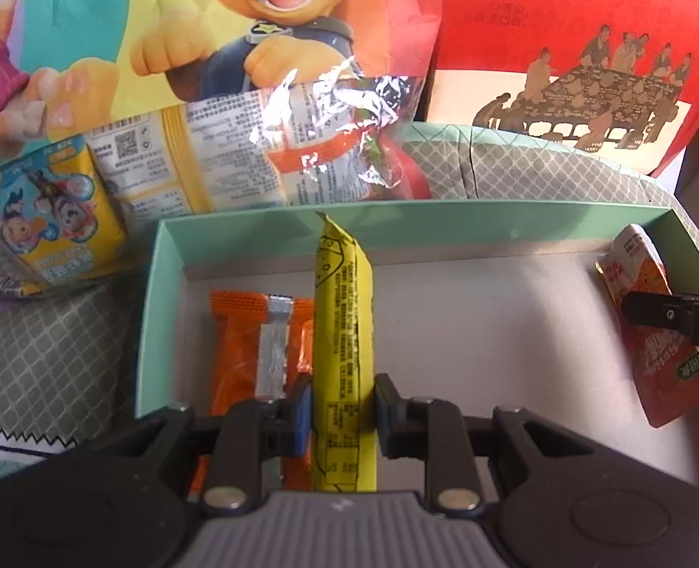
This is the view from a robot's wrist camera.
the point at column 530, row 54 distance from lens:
26.0 centimeters
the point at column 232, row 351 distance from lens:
19.4 centimeters
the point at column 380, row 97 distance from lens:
20.4 centimeters
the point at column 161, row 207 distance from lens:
19.6 centimeters
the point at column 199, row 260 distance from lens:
22.3 centimeters
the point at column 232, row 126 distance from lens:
17.8 centimeters
